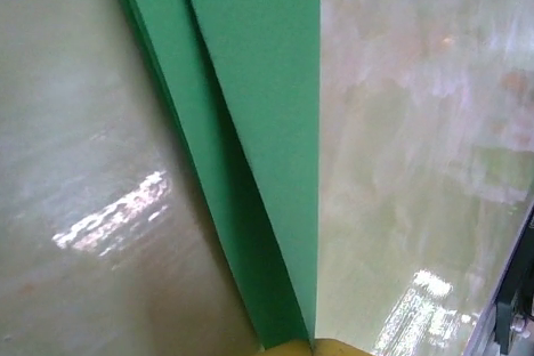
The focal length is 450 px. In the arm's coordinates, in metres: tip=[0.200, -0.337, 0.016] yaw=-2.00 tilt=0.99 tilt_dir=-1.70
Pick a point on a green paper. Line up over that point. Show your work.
Green paper: pixel (160, 6)
Where the gripper would land: (289, 325)
Gap right in the picture ≈ -0.031 m
Gap up in the picture ≈ 0.062 m
Picture right, in the arm's axes = (cos(yaw), sin(yaw)) = (cos(-2.00), sin(-2.00)) = (-0.416, -0.909)
Picture up, in the arm's axes = (-sin(yaw), cos(yaw)) = (0.909, -0.416)
Move = gap right × picture right + gap up × picture up = -0.031 × (-0.416, -0.909) + 0.062 × (0.909, -0.416) = (0.069, 0.002) m
Target = tip + move = (0.200, -0.337) + (0.069, 0.002) = (0.269, -0.335) m
Length of the move = √(0.069² + 0.002²) = 0.069 m
Already lined up (within 0.02 m)? 0.069 ≥ 0.02, so no
